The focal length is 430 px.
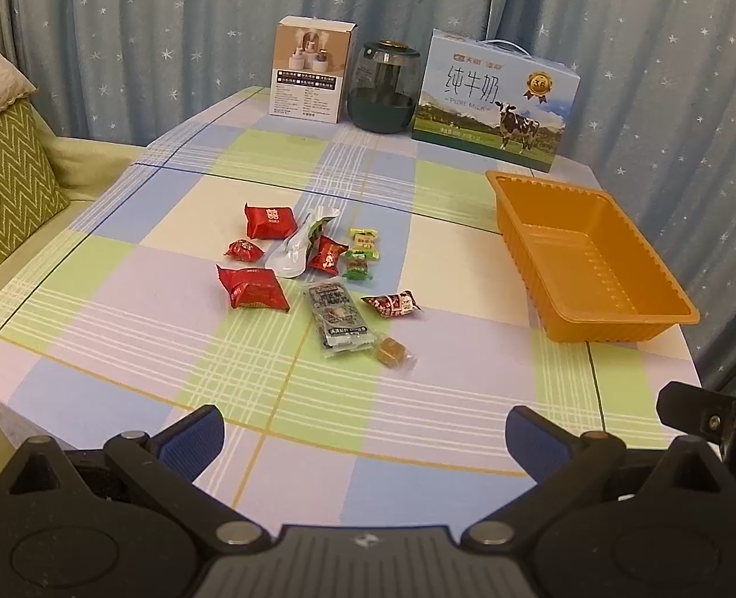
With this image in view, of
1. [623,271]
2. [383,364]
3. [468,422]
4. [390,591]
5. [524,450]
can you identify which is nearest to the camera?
[390,591]

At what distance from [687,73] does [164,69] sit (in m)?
1.303

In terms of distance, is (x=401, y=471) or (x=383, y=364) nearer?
(x=401, y=471)

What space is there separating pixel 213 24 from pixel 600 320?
103.9 cm

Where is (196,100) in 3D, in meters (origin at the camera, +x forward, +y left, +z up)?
(1.006, 0.457, 0.532)

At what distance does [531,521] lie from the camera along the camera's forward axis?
62mm

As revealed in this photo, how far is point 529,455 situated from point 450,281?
37.0 cm

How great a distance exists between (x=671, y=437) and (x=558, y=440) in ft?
1.239

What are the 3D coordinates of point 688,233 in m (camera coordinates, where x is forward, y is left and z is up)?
(1.028, -0.967, 0.200)

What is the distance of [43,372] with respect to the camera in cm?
30.2

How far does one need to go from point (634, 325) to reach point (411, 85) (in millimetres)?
565

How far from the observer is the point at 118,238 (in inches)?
17.58

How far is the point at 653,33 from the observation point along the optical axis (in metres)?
0.672

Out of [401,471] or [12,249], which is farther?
[12,249]

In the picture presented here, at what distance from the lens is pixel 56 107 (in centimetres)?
102.5

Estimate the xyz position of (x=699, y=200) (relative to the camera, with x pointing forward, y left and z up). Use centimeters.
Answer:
(94.8, -95.4, 28.8)

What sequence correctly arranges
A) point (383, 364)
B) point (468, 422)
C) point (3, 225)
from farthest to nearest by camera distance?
point (3, 225) > point (383, 364) > point (468, 422)

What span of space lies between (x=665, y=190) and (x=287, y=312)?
3.556ft

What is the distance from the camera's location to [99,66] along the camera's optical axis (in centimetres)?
93.8

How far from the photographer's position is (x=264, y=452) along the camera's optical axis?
298 mm

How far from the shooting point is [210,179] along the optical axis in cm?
56.2

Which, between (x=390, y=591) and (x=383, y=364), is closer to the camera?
(x=390, y=591)

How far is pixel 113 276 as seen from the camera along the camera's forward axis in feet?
1.314
